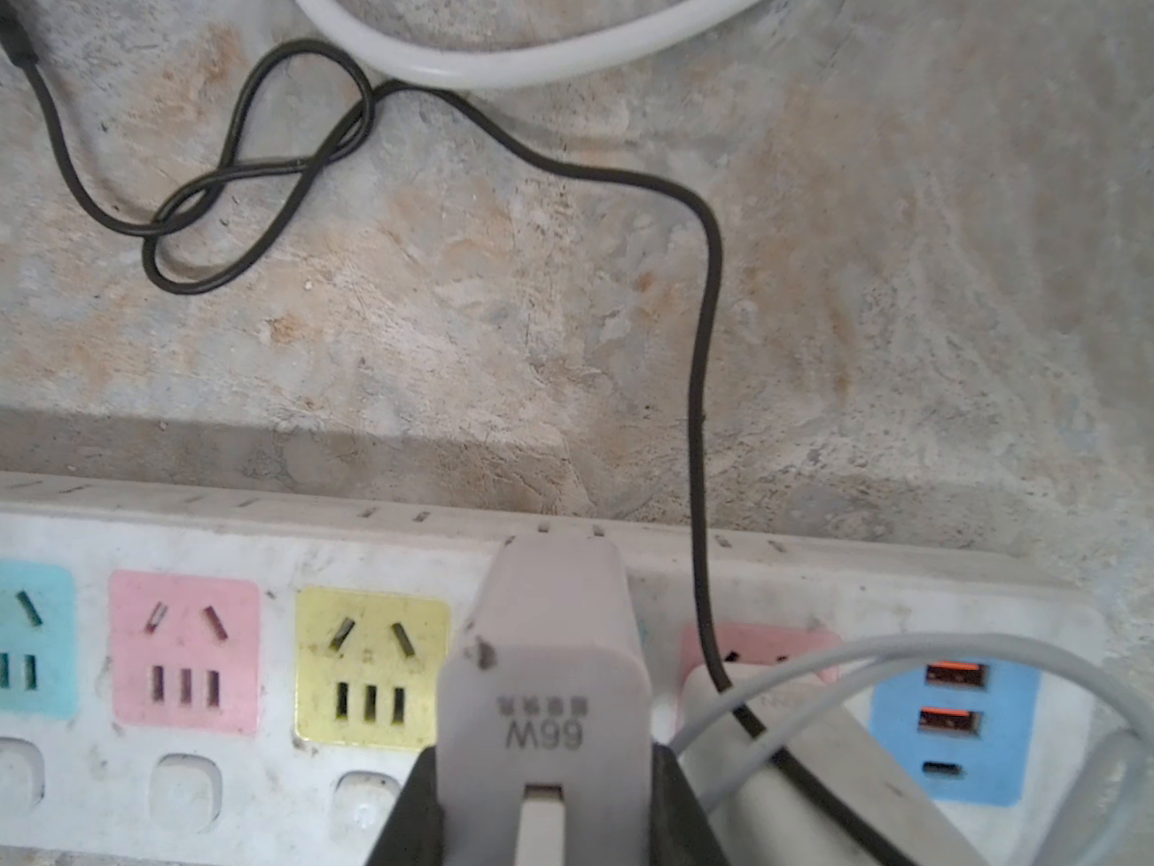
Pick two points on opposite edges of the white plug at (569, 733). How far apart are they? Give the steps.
Actual size ≈ 2.6 cm
Edges: (439, 733), (650, 733)
Size in pixels = 650 - 439 = 211 px
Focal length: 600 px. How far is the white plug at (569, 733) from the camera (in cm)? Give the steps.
Distance from the camera = focal length · actual size / size in pixels = 600 · 2.6 / 211 = 7.4 cm
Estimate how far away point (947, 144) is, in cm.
14.4
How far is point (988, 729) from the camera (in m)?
0.13
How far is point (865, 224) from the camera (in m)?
0.15
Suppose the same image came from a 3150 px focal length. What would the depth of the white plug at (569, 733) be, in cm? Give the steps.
Distance from the camera = focal length · actual size / size in pixels = 3150 · 2.6 / 211 = 38.8 cm
